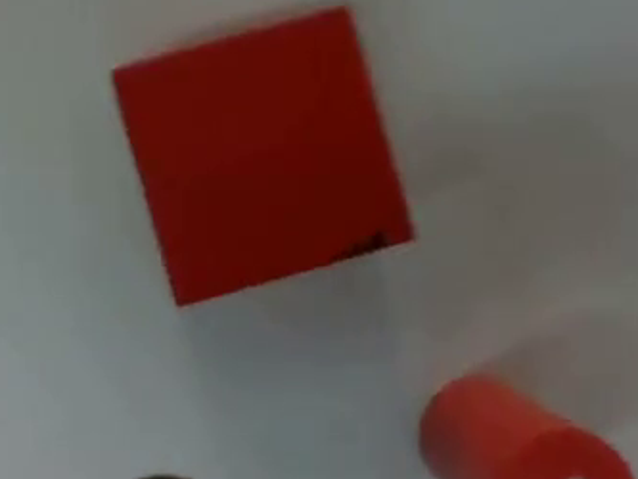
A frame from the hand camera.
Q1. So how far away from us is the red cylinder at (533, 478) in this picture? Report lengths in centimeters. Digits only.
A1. 22.8

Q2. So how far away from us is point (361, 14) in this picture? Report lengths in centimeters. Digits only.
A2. 28.0

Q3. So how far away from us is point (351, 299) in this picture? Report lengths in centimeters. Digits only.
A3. 28.3

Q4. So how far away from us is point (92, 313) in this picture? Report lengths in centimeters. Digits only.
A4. 27.3

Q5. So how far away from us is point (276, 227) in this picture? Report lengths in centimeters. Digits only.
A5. 23.0

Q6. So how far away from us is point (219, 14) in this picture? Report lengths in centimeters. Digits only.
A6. 27.4

